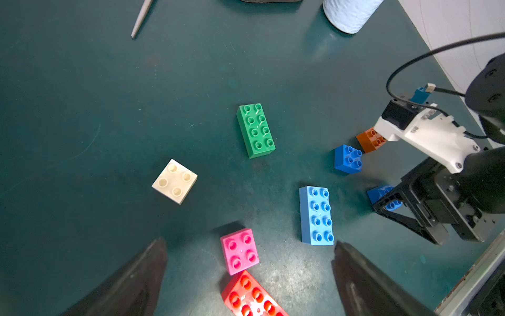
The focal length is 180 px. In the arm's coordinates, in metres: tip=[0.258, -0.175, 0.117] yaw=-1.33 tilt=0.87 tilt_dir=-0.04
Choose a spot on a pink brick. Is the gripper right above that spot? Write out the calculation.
Pink brick: pixel (239, 251)
Where the gripper would land: (222, 241)
Offset right in the picture ≈ 0.017 m
Offset up in the picture ≈ -0.008 m
Picture right, in the arm's axes = (cos(yaw), sin(yaw)) = (cos(-1.33), sin(-1.33)) = (0.238, -0.971)
Picture up, in the arm's axes = (-sin(yaw), cos(yaw)) = (0.971, 0.238)
Move = offset right × picture right + offset up × picture up = 0.017 × (0.238, -0.971) + (-0.008) × (0.971, 0.238) = (-0.004, -0.018) m
New position = tip + move = (0.258, -0.175) + (-0.004, -0.018) = (0.254, -0.193) m
Length of the move = √((-0.004)² + (-0.018)²) = 0.018 m
Lined up (within 0.02 m)? 0.018 < 0.02, so yes
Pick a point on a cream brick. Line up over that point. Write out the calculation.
Cream brick: pixel (174, 181)
Where the gripper would land: (222, 241)
Offset right in the picture ≈ -0.051 m
Offset up in the picture ≈ 0.053 m
Picture right, in the arm's axes = (cos(yaw), sin(yaw)) = (cos(-1.33), sin(-1.33)) = (0.238, -0.971)
Picture up, in the arm's axes = (-sin(yaw), cos(yaw)) = (0.971, 0.238)
Move = offset right × picture right + offset up × picture up = -0.051 × (0.238, -0.971) + 0.053 × (0.971, 0.238) = (0.039, 0.062) m
New position = tip + move = (0.258, -0.175) + (0.039, 0.062) = (0.297, -0.113) m
Length of the move = √(0.039² + 0.062²) = 0.073 m
Already lined up (within 0.02 m)? 0.073 ≥ 0.02, so no
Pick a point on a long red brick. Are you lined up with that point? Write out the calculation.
Long red brick: pixel (251, 297)
Where the gripper would land: (222, 241)
Offset right in the picture ≈ 0.030 m
Offset up in the picture ≈ -0.045 m
Picture right, in the arm's axes = (cos(yaw), sin(yaw)) = (cos(-1.33), sin(-1.33)) = (0.238, -0.971)
Picture up, in the arm's axes = (-sin(yaw), cos(yaw)) = (0.971, 0.238)
Move = offset right × picture right + offset up × picture up = 0.030 × (0.238, -0.971) + (-0.045) × (0.971, 0.238) = (-0.037, -0.040) m
New position = tip + move = (0.258, -0.175) + (-0.037, -0.040) = (0.221, -0.215) m
Length of the move = √((-0.037)² + (-0.040)²) = 0.054 m
Lined up (within 0.02 m)? 0.054 ≥ 0.02, so no
